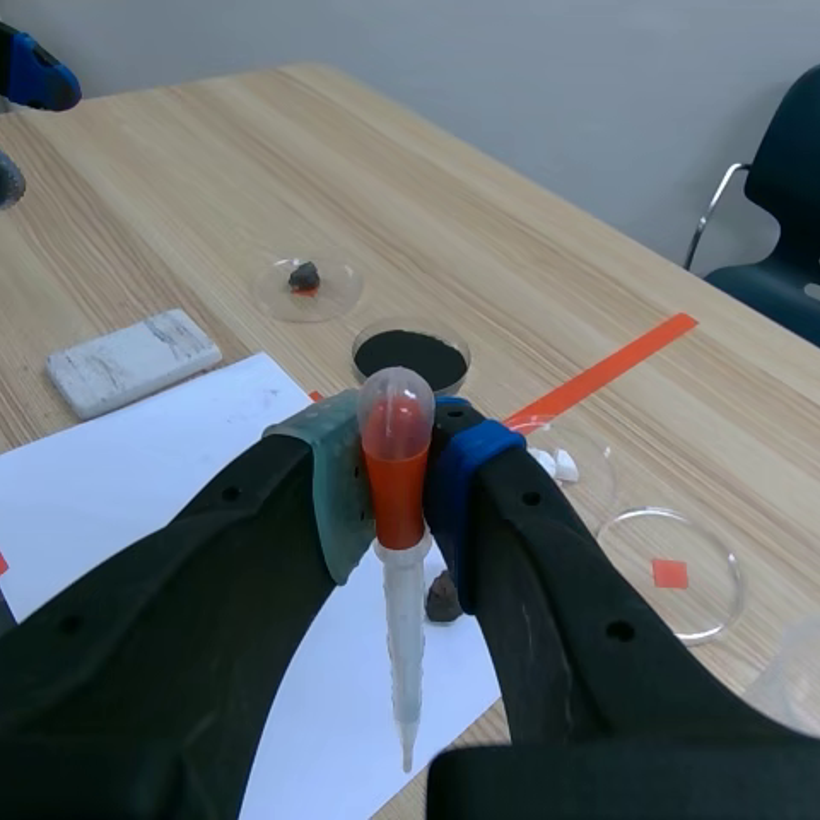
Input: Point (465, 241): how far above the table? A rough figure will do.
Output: Its height is 0 centimeters.
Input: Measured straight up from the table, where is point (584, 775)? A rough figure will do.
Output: Its height is 30 centimeters.
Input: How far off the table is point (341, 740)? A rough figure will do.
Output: Its height is 0 centimeters.
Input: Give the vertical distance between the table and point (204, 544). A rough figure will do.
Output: It's 28 centimeters up.
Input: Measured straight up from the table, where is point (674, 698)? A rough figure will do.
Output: It's 29 centimeters up.
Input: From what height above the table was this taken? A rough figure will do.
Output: The camera is at 34 centimeters.
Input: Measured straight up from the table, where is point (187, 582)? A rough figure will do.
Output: It's 28 centimeters up.
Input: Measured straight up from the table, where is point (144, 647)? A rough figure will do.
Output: Its height is 29 centimeters.
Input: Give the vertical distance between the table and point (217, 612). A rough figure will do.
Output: It's 28 centimeters up.
